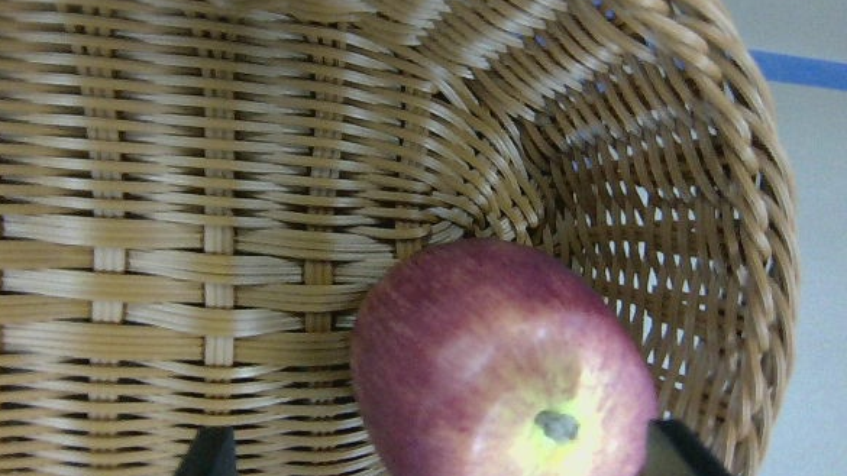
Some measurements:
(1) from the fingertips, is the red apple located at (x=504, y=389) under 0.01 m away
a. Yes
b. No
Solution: b. No
